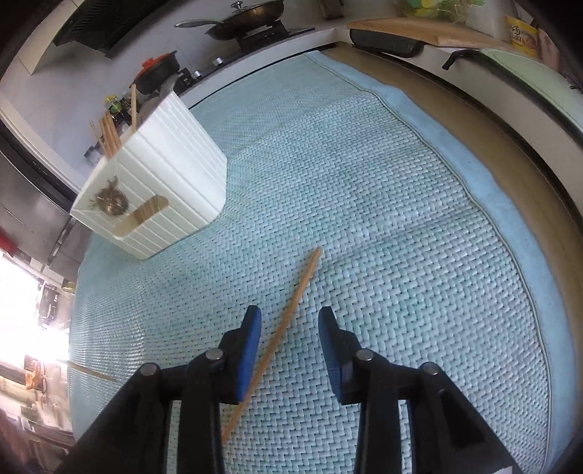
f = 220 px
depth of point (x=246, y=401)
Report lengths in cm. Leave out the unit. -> 12.9
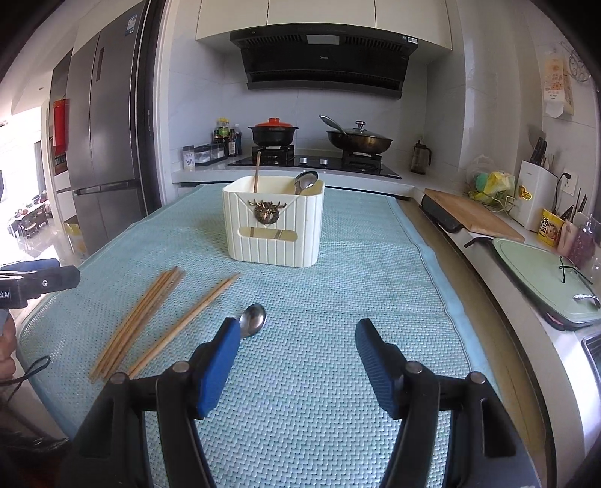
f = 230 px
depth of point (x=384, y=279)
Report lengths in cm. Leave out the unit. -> 37.1
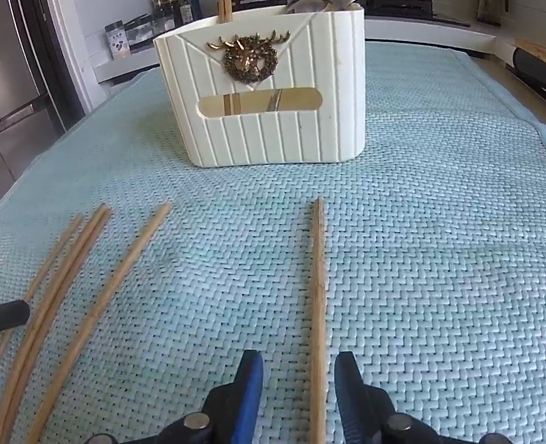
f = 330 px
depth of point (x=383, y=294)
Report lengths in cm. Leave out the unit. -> 16.4
